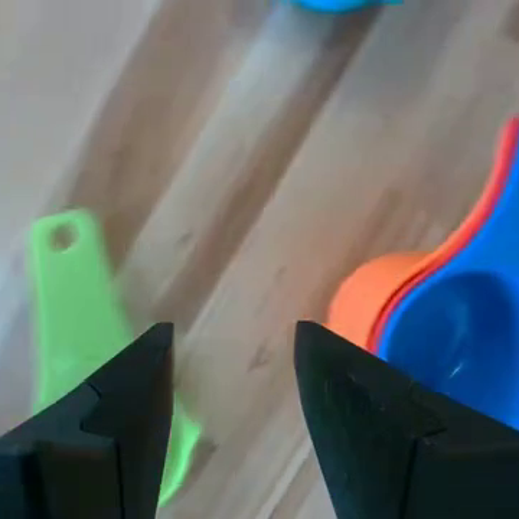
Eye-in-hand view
| the orange cup @ x=378, y=289 approach-axis distance ahead of gripper (inches) | 3.2 |
| distance camera to the green cup @ x=72, y=289 (inches) | 7.5 |
| the green cup @ x=72, y=289 lateral offset from jaws (inches; positive means right) | -2.4 |
